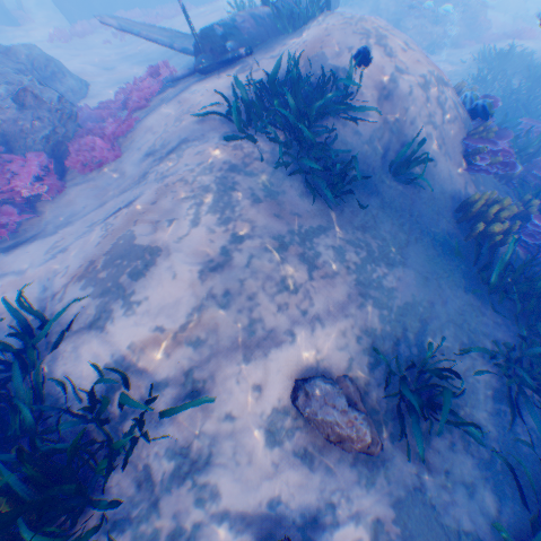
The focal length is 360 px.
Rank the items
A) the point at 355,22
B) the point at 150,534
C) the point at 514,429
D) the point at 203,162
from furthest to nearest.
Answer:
the point at 355,22
the point at 203,162
the point at 514,429
the point at 150,534

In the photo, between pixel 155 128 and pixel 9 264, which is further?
pixel 155 128

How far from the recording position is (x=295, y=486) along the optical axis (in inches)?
184

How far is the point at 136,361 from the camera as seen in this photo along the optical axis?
16.4ft

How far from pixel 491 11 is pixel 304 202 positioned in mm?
37457

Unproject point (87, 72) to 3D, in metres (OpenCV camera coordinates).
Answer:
(-8.14, -8.90, 16.05)

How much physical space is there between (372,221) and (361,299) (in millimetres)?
1795

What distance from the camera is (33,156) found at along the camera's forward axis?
824cm

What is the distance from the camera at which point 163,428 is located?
4.72m

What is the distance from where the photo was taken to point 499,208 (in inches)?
271

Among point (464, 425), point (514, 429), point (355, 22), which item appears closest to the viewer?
point (464, 425)

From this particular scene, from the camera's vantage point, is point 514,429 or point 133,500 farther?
point 514,429

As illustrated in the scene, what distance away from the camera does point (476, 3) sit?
20171mm

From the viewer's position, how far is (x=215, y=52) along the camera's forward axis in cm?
904

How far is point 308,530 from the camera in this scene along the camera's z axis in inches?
175

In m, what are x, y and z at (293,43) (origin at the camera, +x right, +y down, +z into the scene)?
(0.56, -5.60, 8.35)

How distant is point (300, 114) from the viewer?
6.83 meters

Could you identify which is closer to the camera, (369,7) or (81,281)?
(81,281)

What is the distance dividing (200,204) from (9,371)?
3524mm

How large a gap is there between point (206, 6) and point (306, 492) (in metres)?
22.3

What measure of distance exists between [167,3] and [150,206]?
1037 inches

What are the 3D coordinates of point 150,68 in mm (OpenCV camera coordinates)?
(-3615, -6169, 10727)

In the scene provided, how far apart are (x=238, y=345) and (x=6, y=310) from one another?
14.0 ft
